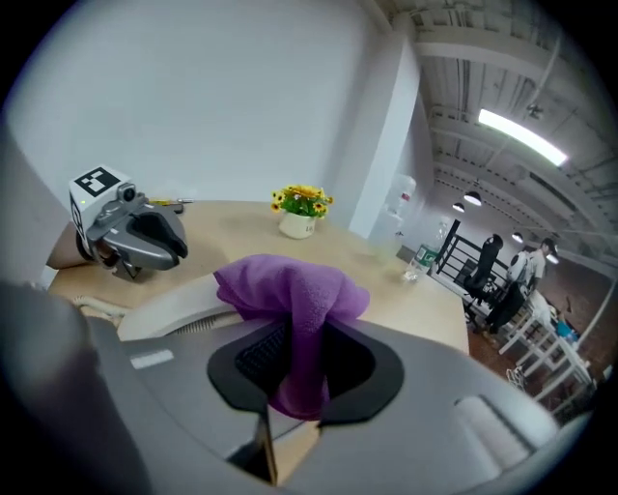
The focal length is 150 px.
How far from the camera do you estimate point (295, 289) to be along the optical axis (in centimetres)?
9.3

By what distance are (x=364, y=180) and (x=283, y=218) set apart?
2.551 ft

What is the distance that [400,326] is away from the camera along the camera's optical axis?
0.245 metres

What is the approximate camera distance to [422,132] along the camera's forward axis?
1.923m

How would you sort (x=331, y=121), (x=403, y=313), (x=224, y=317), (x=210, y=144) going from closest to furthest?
(x=224, y=317) → (x=403, y=313) → (x=210, y=144) → (x=331, y=121)

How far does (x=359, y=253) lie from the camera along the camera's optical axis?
1.631ft

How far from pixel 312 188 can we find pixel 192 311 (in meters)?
0.435

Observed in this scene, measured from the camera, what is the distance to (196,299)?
104mm

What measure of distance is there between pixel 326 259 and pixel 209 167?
64.5cm

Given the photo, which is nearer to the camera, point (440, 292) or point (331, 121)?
point (440, 292)

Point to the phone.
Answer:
(178,307)

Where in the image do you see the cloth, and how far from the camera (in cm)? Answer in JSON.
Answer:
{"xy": [289, 296], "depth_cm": 9.7}

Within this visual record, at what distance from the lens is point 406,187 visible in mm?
1383

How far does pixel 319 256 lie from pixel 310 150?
0.765 m

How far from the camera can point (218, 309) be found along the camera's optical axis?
108mm

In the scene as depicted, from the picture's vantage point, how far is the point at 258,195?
0.766 metres

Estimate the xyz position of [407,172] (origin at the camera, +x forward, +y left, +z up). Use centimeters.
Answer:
(217.1, -173.8, 130.6)

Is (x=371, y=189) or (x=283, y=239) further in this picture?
(x=371, y=189)

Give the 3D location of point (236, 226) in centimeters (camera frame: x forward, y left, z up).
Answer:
(43.8, 23.9, 6.0)
